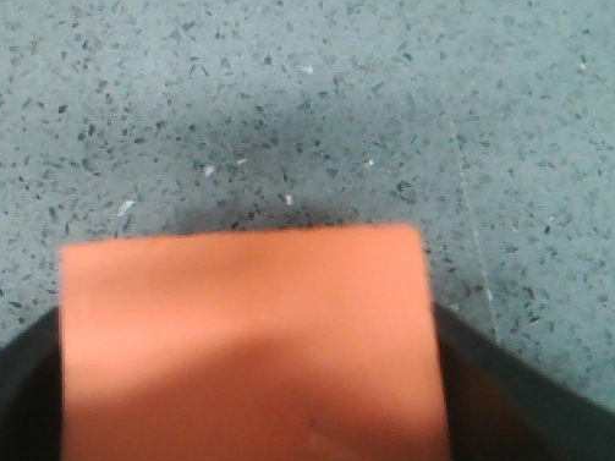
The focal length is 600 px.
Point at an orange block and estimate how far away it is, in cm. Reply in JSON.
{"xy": [251, 372], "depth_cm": 9.2}
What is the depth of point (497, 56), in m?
0.181
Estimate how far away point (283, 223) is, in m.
0.161
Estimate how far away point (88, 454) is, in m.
0.088
